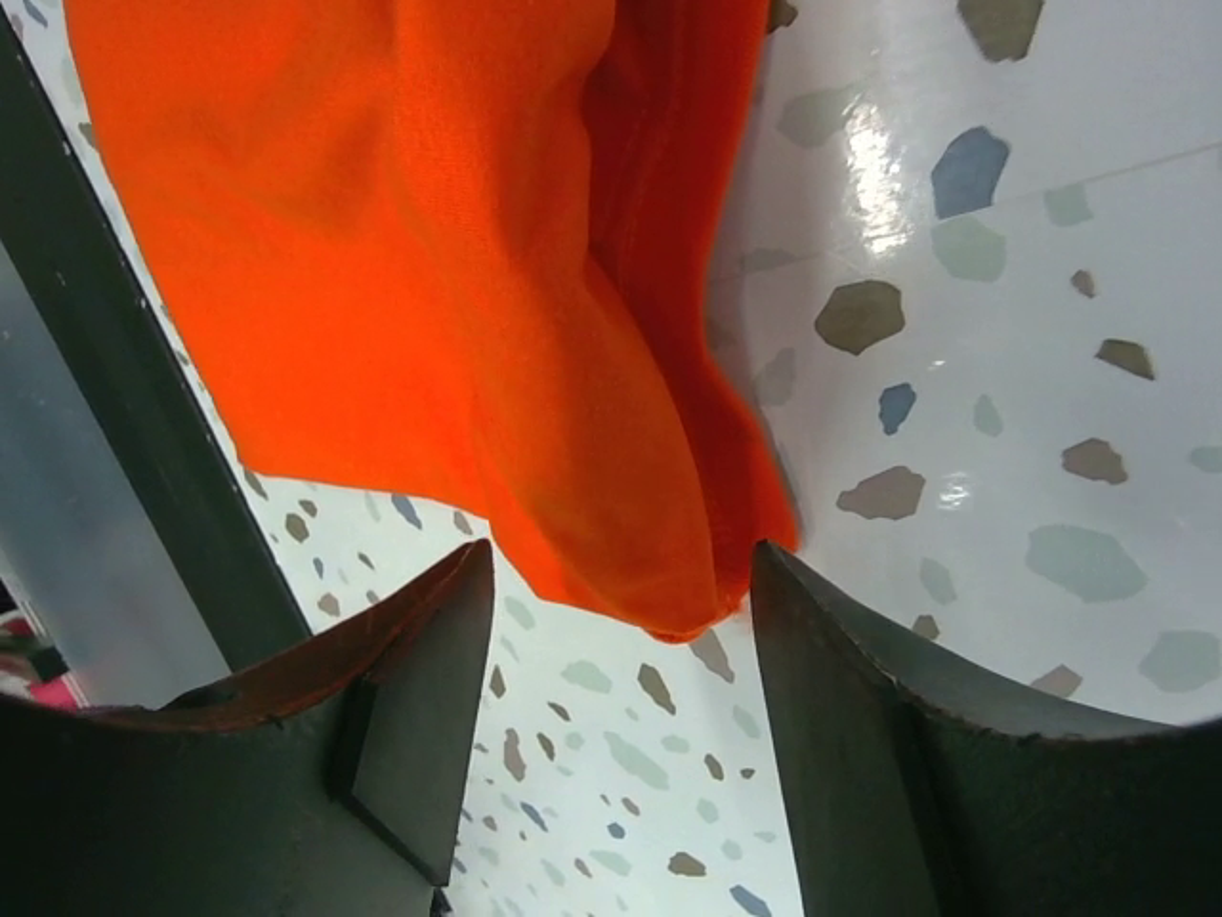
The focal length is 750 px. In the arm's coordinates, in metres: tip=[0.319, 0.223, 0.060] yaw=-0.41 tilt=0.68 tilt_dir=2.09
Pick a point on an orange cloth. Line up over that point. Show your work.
Orange cloth: at (426, 220)
Where the gripper would land: (621, 558)
Gap right in the picture ≈ -0.022 m
Gap up in the picture ≈ 0.066 m
Picture right, in the arm's axes = (cos(yaw), sin(yaw)) = (cos(-0.41), sin(-0.41)) = (0.917, -0.399)
Picture up, in the arm's axes = (-sin(yaw), cos(yaw)) = (0.399, 0.917)
Move = gap right × picture right + gap up × picture up = -0.022 × (0.917, -0.399) + 0.066 × (0.399, 0.917) = (0.006, 0.069) m
Goal = tip + move = (0.319, 0.223) + (0.006, 0.069) = (0.325, 0.292) m
Distance to move = √(0.006² + 0.069²) = 0.069 m
Lined up already (within 0.02 m)? 0.069 ≥ 0.02, so no
